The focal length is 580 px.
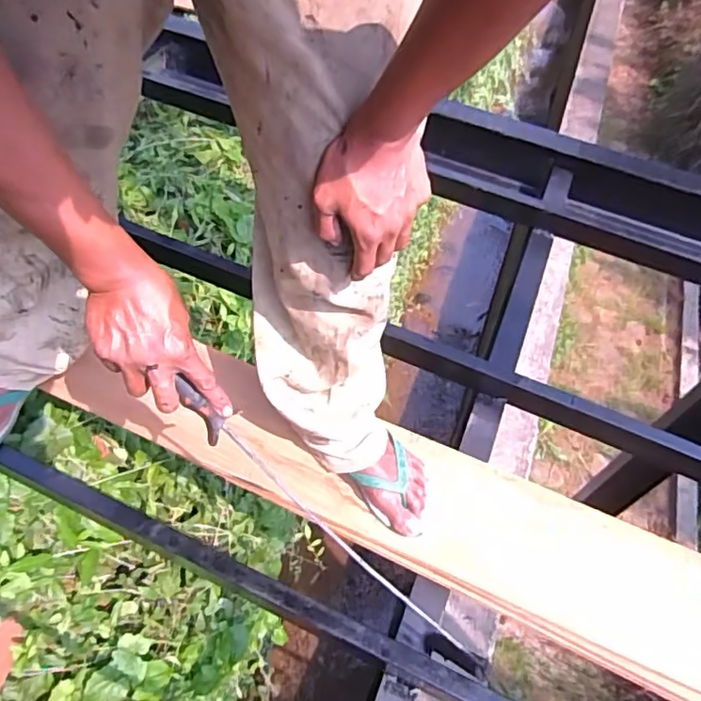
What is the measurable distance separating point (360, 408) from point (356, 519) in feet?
0.568

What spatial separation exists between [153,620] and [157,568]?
0.341ft

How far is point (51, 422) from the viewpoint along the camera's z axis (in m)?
1.064

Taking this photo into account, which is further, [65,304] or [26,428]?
[26,428]

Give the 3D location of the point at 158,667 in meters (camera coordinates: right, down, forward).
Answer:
(-0.402, 0.658, 1.147)

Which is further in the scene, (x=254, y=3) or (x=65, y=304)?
(x=65, y=304)

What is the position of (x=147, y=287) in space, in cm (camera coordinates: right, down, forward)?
(-18.4, -5.6, 50.3)

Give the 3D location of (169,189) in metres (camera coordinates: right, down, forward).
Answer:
(-0.524, -0.459, 1.625)

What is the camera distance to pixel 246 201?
5.617ft

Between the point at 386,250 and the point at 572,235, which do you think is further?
the point at 572,235

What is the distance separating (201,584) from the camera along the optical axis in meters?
1.245

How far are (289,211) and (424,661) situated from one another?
58.2 centimetres

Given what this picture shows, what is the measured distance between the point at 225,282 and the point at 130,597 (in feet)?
2.240

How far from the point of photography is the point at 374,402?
0.813m

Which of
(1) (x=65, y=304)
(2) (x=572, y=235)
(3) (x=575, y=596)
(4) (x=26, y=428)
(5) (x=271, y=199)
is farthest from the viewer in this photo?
(2) (x=572, y=235)

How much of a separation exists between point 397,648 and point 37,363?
63.5 cm

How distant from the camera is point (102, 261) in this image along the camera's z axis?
47.5 centimetres

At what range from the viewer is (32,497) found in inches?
38.02

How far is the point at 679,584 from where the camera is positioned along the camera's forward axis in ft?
2.783

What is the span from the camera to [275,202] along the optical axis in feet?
1.994

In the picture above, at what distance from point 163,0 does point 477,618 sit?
274.4 cm

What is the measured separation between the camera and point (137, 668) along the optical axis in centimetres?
107.0

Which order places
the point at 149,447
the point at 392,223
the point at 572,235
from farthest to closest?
the point at 572,235 > the point at 149,447 > the point at 392,223
